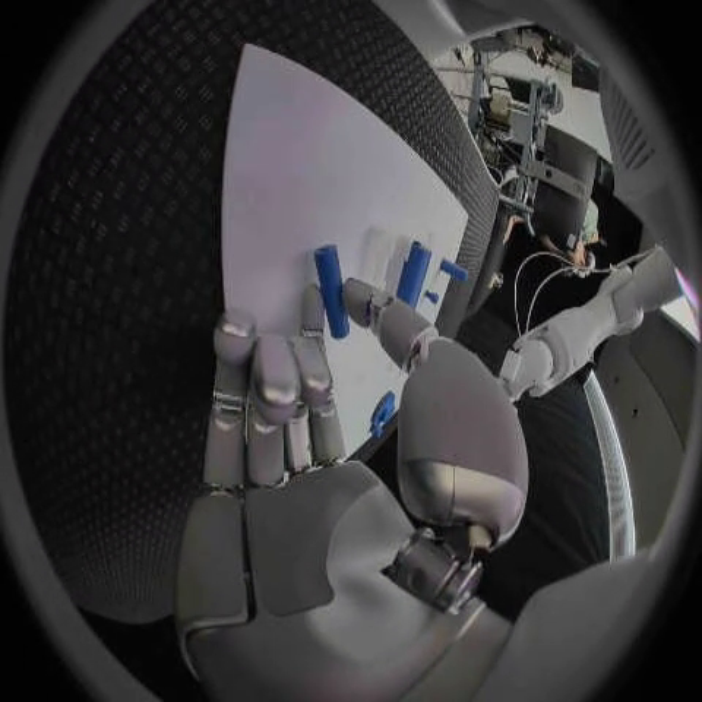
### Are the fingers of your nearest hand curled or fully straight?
Curled

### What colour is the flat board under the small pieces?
White

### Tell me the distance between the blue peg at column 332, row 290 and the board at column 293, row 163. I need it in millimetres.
68

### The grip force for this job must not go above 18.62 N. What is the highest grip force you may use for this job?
You may use a grip force of up to 18.62 N.

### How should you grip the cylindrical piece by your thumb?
Gently, between thumb and fingertip

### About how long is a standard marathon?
About 42 kilometres

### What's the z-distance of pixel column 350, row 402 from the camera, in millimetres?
252

